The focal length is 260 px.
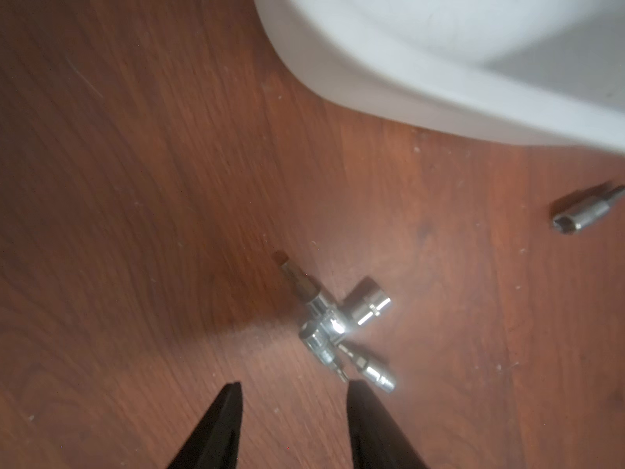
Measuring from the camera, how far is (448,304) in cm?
13.8

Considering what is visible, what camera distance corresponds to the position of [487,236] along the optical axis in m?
0.133

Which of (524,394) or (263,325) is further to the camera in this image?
(524,394)

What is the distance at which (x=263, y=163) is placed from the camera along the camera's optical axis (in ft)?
0.357

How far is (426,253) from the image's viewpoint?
0.130m

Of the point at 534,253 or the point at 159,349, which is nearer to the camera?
the point at 159,349

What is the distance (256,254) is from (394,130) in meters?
0.078

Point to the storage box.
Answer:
[456,93]

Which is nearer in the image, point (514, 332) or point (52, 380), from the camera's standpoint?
point (52, 380)

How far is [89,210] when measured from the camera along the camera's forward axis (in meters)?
0.101

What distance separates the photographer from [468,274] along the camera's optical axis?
5.36 inches

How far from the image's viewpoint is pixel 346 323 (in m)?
0.125

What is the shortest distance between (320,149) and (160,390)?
0.129 metres

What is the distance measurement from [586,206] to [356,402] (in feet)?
0.456

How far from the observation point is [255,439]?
13.6 centimetres

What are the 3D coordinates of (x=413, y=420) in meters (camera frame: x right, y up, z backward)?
(0.057, -0.099, -0.150)

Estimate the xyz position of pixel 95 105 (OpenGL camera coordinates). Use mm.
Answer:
(-81, 45, -94)

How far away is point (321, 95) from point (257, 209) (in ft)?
0.166

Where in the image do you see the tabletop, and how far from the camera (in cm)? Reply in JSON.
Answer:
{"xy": [90, 203], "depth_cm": 10.1}
